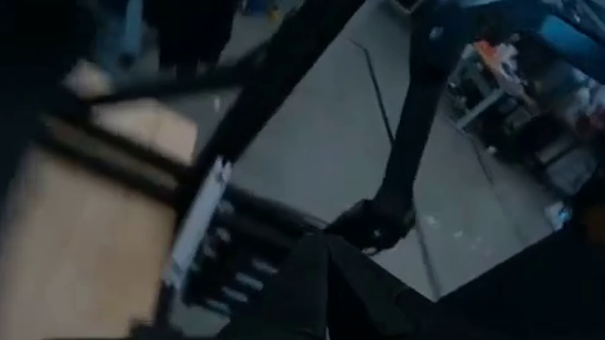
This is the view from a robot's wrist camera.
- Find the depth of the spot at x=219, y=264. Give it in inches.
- It's about 23.9 inches away.
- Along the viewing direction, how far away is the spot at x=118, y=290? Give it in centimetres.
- It's about 42.6 centimetres away.
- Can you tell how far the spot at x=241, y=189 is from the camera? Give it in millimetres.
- The spot at x=241, y=189 sits about 622 millimetres away.
